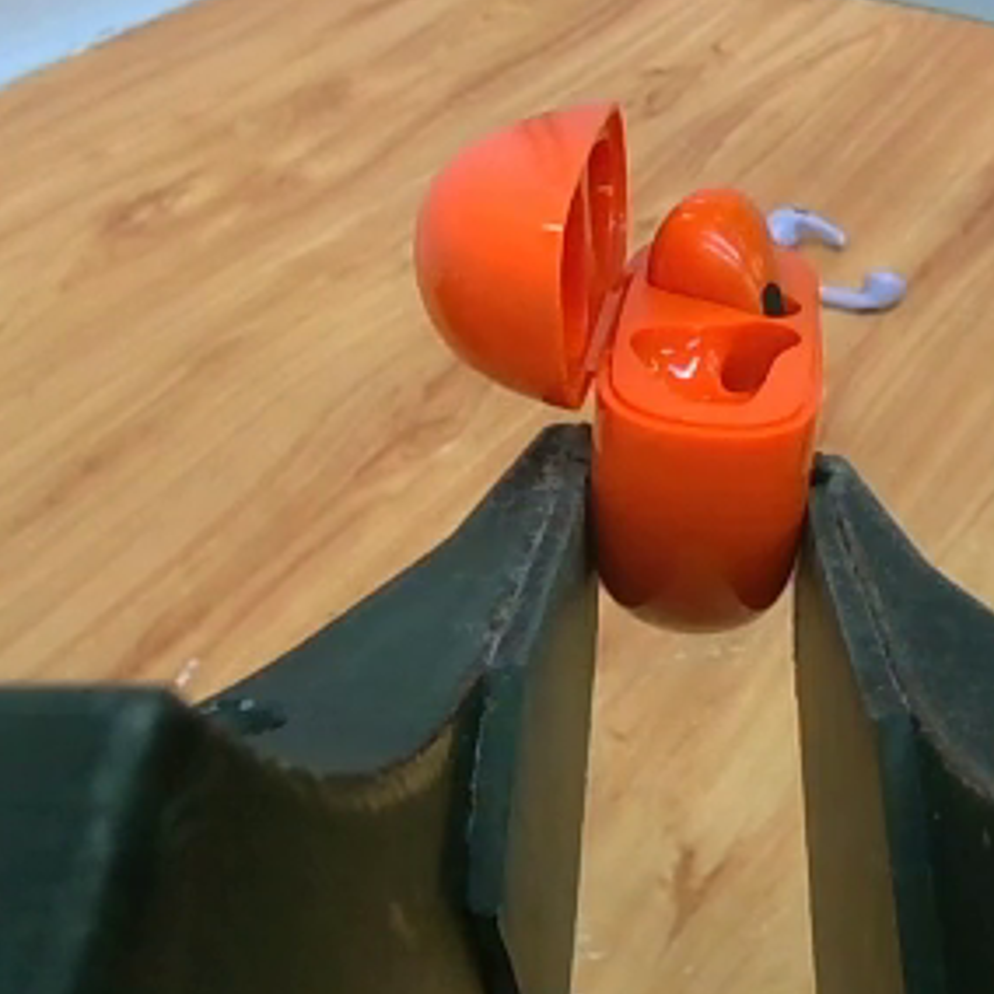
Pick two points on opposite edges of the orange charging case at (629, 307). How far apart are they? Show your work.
True span ~ 4.7 cm
Edge pixels: (512, 127), (793, 558)
Span in the image = sqrt((793 - 512)**2 + (558 - 127)**2) = 515 px
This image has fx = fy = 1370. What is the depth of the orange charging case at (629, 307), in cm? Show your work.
Distance = focal length * true span / span in the image = 1370 * 4.7 / 515 = 12.5 cm
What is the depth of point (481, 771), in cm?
7.6
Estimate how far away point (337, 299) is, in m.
0.514
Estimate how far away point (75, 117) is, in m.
0.634
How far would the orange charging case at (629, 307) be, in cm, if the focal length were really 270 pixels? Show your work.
Distance = focal length * true span / span in the image = 270 * 4.7 / 515 = 2.5 cm
